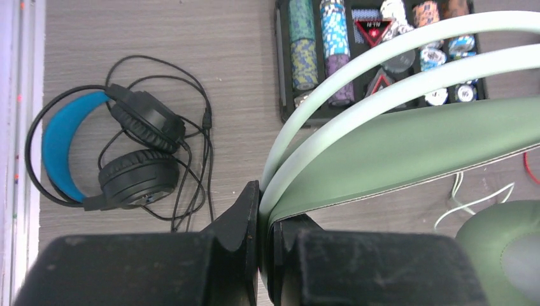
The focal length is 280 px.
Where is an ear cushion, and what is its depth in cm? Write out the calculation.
Pixel: (134, 125)
Opposite edges: (111, 110), (173, 152)
Apparent span = sqrt((173 - 111)**2 + (152 - 110)**2) = 75 px
True span ~ 9.4 cm
Depth = focal length * true span / apparent span = 280 * 9.4 / 75 = 35.1 cm
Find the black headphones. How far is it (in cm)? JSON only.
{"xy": [137, 178], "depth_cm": 33.5}
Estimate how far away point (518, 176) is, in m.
0.48
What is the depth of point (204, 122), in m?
0.44
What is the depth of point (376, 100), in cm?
8.1
